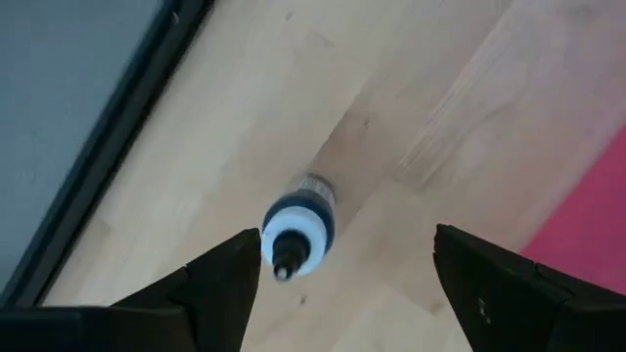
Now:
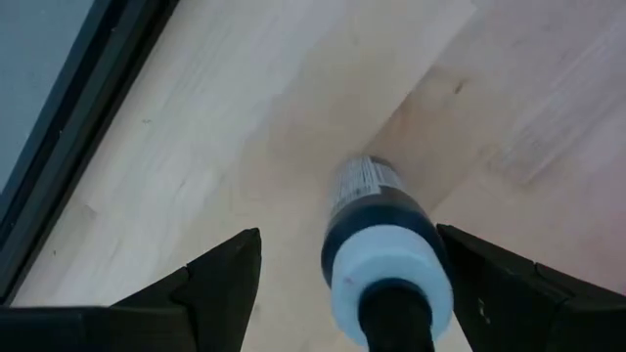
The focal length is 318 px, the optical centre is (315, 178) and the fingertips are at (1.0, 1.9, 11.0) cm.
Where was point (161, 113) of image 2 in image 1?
[161, 151]
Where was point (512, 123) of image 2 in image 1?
[405, 146]
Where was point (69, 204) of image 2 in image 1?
[92, 223]
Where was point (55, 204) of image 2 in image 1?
[80, 224]
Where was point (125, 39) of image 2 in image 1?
[138, 102]
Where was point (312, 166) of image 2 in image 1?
[270, 183]
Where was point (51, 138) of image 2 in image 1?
[84, 171]
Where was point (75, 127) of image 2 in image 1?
[101, 163]
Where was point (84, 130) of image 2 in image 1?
[107, 165]
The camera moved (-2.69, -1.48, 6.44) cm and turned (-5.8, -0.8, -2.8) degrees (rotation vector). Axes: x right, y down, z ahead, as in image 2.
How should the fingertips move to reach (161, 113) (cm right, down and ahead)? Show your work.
Match in image 1: (161, 151)
Lens distortion: small
Without the rotation = (161, 151) rotated by (5.8, 0.8, 2.8) degrees = (166, 111)
Disparity in x = 166 - 161 = 5 px, too small to triangulate
Depth: about 16.9 cm
Right of the camera = (x - centre x) * depth / focal length = (161 - 315) * 16.9 / 318 = -8.2 cm
Down from the camera = (y - centre y) * depth / focal length = (113 - 178) * 16.9 / 318 = -3.5 cm
From the fingertips = (right, down, depth) - fingertips = (-8.2, -3.5, 16.9) - (1.0, 1.9, 11.0) = (-9.2, -5.4, 5.9) cm
Would the fingertips close on that exact spot? no
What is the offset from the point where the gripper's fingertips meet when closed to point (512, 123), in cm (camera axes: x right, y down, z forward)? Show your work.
Match in image 1: (405, 146)
Lens distortion: small
Without the rotation = (405, 146) rotated by (5.8, 0.8, 2.8) degrees = (413, 118)
Disparity in x = 413 - 512 = -99 px
Pixels from centre = 413 - 315 = 98 px
Depth = (focal length * move right - pixels from centre * move ahead) / disparity = (318 * (-2.69) - 98 * 6.44) / (-99) = (-855.42 - 631.12) / (-99) = -1486.54 / (-99) = 15.0 cm
Right of the camera = (x - centre x) * depth / focal length = (512 - 315) * 15.0 / 318 = 9.3 cm
Down from the camera = (y - centre y) * depth / focal length = (123 - 178) * 15.0 / 318 = -2.6 cm
From the fingertips = (right, down, depth) - fingertips = (9.3, -2.6, 15.0) - (1.0, 1.9, 11.0) = (8.3, -4.5, 4.0) cm
Would the fingertips close on that exact spot? no
